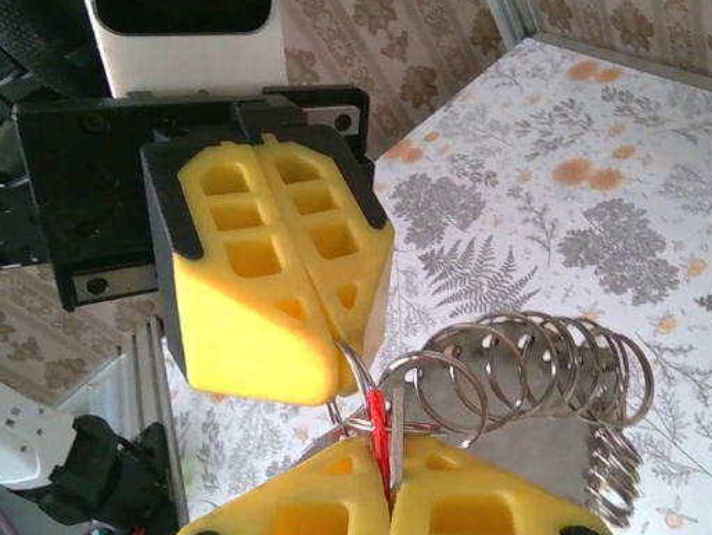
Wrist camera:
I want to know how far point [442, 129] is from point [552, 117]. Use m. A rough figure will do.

0.16 m

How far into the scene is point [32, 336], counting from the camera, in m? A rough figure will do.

0.81 m

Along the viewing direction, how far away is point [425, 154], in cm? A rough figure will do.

74 cm

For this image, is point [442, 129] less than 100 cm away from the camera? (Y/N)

Y

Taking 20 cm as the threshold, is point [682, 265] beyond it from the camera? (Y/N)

Y

